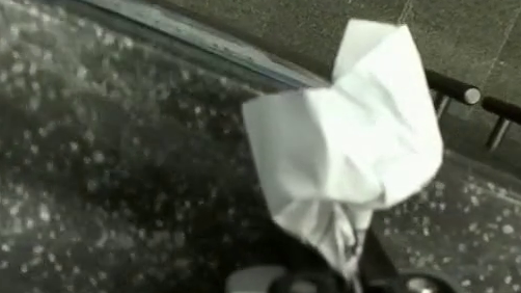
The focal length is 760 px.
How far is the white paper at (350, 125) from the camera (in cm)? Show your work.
Real span ≈ 4.3 cm
Edge pixels: (274, 220), (415, 46)
Span in the image = √((415 - 274)² + (220 - 46)²) = 224 px
Depth = focal length × real span / span in the image = 760 × 4.3 / 224 = 14.6 cm
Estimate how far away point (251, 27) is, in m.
1.036
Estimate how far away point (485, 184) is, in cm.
17.5
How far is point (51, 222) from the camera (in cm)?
17.2
